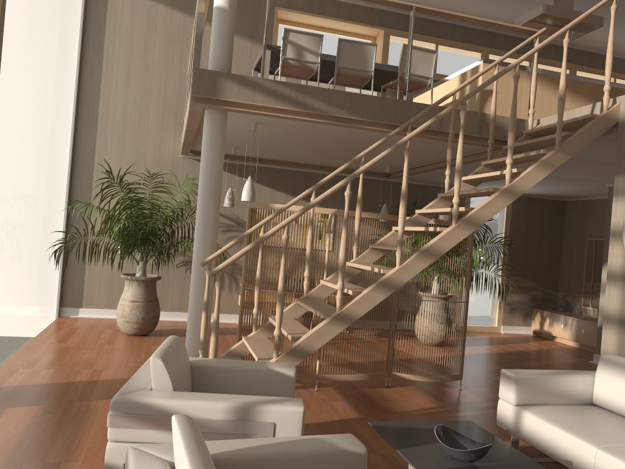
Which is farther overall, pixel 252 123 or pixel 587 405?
pixel 252 123

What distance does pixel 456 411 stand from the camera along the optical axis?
4.58m

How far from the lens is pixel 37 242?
589 cm

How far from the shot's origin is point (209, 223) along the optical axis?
15.3 ft

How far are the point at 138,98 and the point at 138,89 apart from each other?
0.43 ft

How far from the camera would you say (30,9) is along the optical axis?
4878mm

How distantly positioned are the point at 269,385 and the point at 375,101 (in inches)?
112

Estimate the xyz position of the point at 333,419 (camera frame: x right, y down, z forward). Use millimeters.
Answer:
(160, 1412, 4125)

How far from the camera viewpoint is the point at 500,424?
369cm

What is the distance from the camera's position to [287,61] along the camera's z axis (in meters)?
5.64

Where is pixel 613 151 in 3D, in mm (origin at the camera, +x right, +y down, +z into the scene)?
(2803, -775, 5037)

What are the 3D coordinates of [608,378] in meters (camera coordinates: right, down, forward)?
(1.98, 0.97, 3.62)

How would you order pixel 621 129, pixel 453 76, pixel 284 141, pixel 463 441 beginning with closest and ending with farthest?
pixel 463 441
pixel 621 129
pixel 284 141
pixel 453 76

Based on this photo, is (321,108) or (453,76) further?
(453,76)

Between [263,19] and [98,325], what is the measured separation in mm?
4988

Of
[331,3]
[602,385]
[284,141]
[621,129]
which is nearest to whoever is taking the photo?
[602,385]

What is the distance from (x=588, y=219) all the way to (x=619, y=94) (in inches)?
108

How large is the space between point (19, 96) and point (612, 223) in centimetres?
511

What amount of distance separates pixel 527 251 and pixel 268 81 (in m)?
6.47

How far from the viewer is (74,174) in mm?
7492

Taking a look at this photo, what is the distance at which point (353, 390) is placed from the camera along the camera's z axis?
16.3 feet

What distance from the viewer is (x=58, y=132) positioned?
651 cm

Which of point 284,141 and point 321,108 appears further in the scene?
point 284,141
